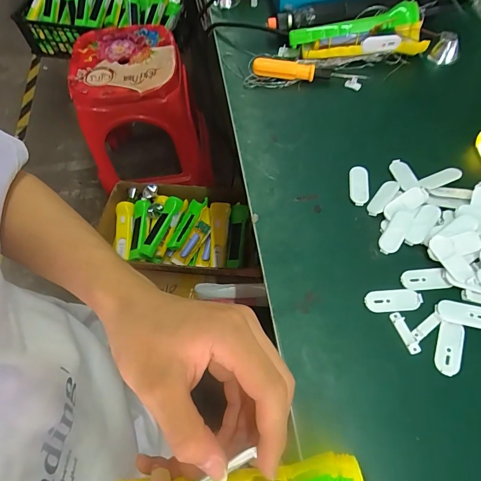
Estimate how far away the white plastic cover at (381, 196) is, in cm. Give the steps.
Edges: (396, 181), (369, 215)
True span across the view ≈ 4.6 cm
Span in pixels = √((396 − 369)² + (215 − 181)²) = 43 px
Focal length ≈ 340 px
Distance = focal length × true span / span in pixels = 340 × 4.6 / 43 = 36.4 cm
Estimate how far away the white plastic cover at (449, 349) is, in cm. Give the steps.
Edges: (453, 323), (445, 375)
True span across the view ≈ 4.5 cm
Span in pixels = √((453 − 445)² + (375 − 323)²) = 53 px
Distance = focal length × true span / span in pixels = 340 × 4.5 / 53 = 28.9 cm
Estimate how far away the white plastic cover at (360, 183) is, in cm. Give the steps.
Edges: (358, 166), (359, 206)
True span across the view ≈ 4.4 cm
Span in pixels = √((359 − 358)² + (206 − 166)²) = 40 px
Distance = focal length × true span / span in pixels = 340 × 4.4 / 40 = 37.4 cm
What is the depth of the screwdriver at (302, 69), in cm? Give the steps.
Edges: (251, 65), (353, 76)
True span across the view ≈ 13.3 cm
Span in pixels = √((353 − 251)² + (76 − 65)²) = 103 px
Distance = focal length × true span / span in pixels = 340 × 13.3 / 103 = 43.9 cm
